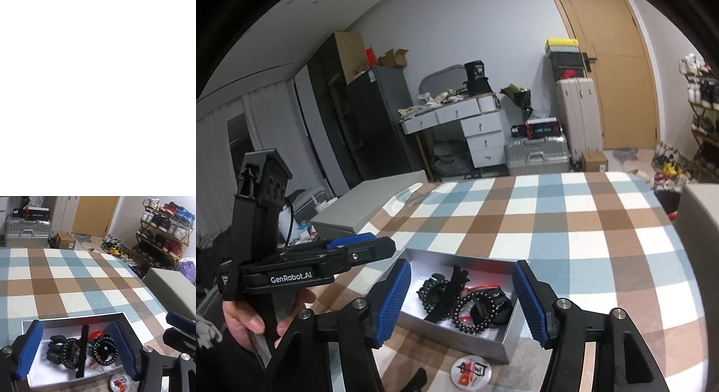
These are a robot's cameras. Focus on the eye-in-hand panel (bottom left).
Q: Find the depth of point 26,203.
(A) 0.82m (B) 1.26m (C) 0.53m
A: (B) 1.26m
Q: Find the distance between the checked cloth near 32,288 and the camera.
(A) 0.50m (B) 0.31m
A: (B) 0.31m
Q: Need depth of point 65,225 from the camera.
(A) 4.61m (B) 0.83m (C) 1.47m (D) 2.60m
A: (C) 1.47m
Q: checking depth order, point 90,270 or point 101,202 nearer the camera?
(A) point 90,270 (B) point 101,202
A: (A) point 90,270
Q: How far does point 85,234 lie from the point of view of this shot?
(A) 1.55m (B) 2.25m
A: (B) 2.25m
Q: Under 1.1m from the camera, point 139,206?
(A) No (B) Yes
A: (A) No
